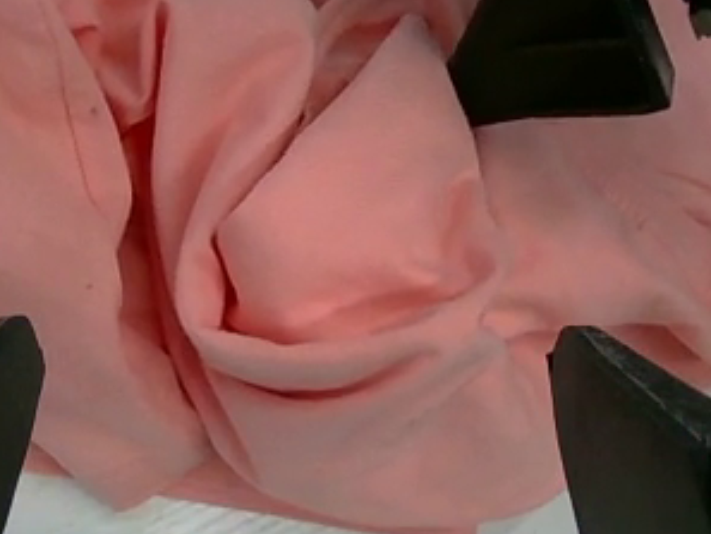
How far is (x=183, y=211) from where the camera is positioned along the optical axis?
264 millimetres

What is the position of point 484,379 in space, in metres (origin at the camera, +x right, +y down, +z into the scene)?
(0.037, 0.032, 0.272)

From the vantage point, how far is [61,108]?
0.254 m

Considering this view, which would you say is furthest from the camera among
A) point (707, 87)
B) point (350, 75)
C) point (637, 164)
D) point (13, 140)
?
point (707, 87)

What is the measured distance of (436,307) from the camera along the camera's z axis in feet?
0.852

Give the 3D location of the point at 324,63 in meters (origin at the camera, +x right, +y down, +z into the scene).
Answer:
(-0.010, -0.063, 0.291)

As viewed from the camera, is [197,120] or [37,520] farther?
[37,520]

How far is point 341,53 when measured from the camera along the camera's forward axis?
298 mm

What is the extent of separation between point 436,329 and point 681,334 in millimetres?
134

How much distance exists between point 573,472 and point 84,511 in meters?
0.211

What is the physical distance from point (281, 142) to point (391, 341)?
62mm

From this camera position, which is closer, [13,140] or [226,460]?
[13,140]

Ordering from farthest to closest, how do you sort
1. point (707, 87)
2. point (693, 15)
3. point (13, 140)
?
point (707, 87) > point (693, 15) > point (13, 140)

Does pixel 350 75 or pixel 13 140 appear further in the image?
pixel 350 75

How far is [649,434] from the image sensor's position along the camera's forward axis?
106 mm

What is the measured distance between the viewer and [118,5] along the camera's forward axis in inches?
10.74

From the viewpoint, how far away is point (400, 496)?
284mm

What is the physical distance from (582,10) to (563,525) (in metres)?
0.207

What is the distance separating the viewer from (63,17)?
249mm

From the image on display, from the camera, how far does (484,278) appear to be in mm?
271

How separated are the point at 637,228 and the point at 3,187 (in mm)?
217

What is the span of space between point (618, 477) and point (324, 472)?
166mm

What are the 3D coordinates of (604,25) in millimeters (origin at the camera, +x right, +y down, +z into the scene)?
(68, -66, 258)
